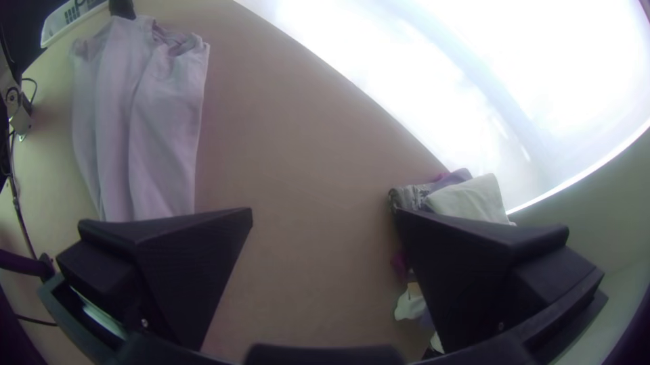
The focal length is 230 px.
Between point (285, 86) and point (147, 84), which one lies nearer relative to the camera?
point (147, 84)

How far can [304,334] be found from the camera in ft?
0.842

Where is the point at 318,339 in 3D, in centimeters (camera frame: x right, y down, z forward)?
(-1.0, 26.8, 25.8)

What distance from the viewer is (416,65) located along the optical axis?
0.633 meters

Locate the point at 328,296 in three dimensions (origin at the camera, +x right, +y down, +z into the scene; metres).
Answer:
(0.003, 0.208, 0.297)

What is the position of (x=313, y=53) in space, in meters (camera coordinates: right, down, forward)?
(-0.031, -0.253, 0.538)

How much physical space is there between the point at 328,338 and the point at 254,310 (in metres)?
0.117

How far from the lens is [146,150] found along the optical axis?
259 millimetres

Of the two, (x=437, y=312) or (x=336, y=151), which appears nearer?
(x=437, y=312)

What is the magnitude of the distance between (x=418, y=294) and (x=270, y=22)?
0.702m

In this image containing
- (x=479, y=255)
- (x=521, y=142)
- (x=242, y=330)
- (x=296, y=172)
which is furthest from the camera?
(x=521, y=142)

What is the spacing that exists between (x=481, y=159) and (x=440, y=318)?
775 mm

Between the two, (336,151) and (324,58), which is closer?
(336,151)

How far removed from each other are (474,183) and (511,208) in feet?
1.900

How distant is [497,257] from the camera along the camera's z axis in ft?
0.140

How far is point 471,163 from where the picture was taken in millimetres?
692

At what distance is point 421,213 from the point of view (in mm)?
88

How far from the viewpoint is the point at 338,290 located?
307mm

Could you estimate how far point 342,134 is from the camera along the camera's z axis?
0.449 metres

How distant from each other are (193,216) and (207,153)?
0.977 ft

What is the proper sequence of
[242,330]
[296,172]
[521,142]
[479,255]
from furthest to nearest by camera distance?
1. [521,142]
2. [296,172]
3. [242,330]
4. [479,255]

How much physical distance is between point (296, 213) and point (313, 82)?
286 mm

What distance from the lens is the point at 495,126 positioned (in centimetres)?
56.9
